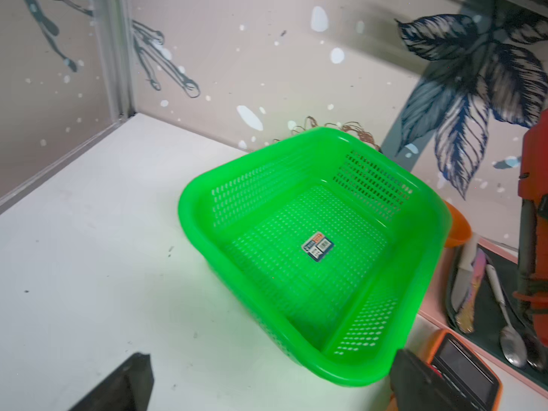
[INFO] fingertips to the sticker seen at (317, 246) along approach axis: 28 centimetres.
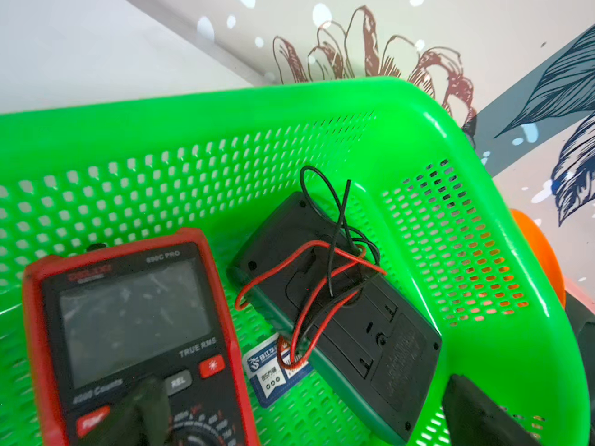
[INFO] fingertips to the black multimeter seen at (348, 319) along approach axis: 9 centimetres.
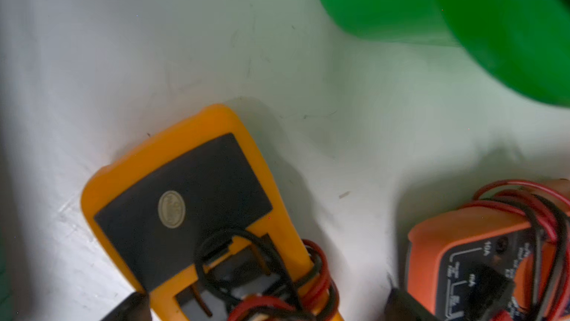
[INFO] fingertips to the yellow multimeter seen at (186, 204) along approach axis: 1 centimetre.
